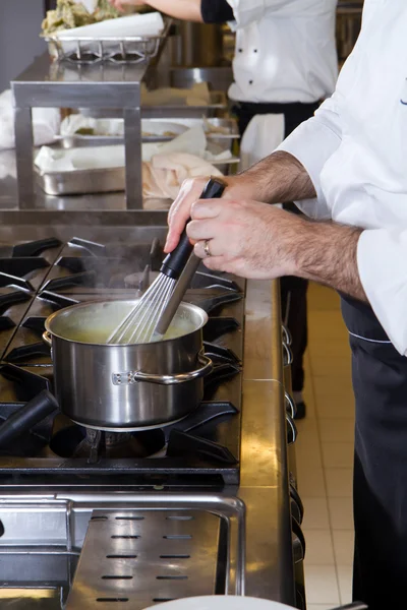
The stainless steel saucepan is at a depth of 6 ft.
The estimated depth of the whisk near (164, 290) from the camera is 7 ft.
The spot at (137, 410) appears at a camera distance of 6 ft.
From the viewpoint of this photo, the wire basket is 10 ft away.
